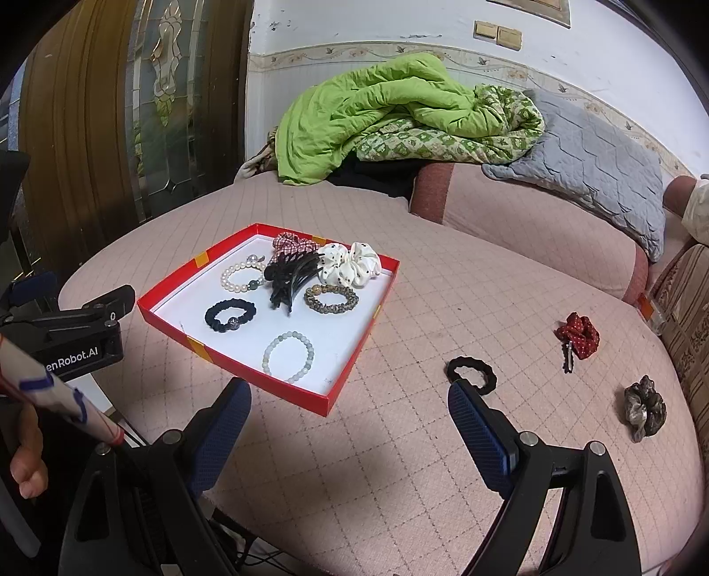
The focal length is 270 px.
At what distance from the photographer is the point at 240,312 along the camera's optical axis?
302mm

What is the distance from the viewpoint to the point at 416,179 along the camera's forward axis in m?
0.701

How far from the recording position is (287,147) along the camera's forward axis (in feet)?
2.333

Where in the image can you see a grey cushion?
(593,165)

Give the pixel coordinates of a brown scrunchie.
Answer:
(645, 410)

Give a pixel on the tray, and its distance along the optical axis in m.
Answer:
[344,377], 0.237 m

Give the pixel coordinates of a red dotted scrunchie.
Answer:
[580,339]

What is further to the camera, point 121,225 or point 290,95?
point 290,95

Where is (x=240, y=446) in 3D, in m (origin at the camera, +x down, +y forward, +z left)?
(0.116, 0.191, 0.090)

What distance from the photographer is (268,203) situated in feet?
2.040

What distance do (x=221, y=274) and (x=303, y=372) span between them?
198 mm

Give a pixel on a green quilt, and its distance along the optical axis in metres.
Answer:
(380, 110), 0.657 metres

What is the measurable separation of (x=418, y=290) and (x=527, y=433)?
0.336 metres

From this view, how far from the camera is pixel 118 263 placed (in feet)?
1.229

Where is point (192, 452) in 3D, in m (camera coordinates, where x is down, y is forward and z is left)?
(0.043, 0.061, 0.046)

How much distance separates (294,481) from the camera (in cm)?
17.6

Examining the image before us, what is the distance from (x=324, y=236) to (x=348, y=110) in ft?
1.562

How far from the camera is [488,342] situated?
12.72 inches

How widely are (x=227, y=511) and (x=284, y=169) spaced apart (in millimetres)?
797

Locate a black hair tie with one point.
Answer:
(469,375)

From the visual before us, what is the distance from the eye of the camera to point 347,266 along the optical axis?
0.363 m

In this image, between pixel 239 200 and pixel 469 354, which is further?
pixel 239 200

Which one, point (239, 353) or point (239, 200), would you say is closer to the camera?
point (239, 353)
